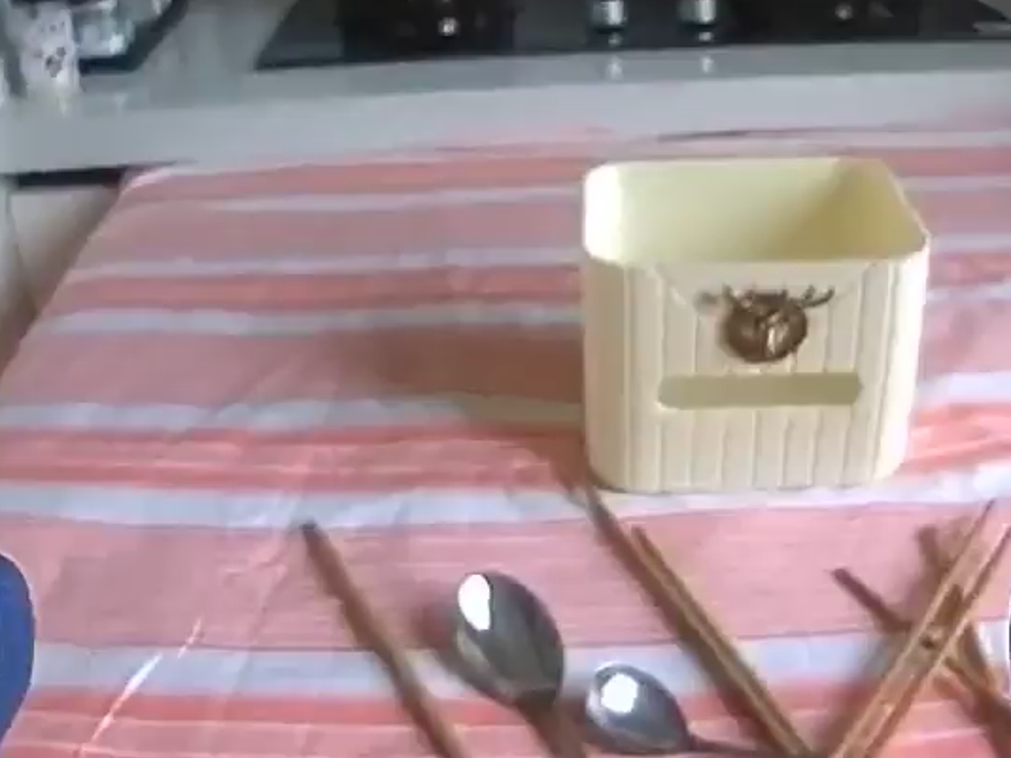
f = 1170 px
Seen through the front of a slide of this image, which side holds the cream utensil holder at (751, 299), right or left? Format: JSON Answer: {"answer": "right"}
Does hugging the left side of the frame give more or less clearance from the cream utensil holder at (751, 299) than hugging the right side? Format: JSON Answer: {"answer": "more"}
